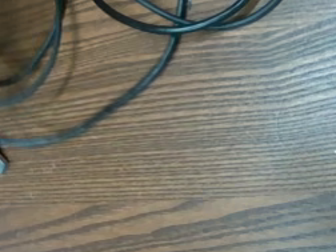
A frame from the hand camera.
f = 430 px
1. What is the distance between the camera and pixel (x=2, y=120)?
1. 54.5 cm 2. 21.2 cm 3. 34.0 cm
3
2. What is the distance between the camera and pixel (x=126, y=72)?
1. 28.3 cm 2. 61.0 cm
1
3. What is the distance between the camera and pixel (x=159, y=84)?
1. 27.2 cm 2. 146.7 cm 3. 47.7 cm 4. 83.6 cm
1
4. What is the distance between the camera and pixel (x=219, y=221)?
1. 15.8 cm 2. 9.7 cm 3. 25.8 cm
3
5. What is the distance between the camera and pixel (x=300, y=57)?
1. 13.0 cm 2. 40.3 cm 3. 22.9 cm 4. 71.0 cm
3
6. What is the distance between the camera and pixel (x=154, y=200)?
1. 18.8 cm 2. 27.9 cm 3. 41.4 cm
2
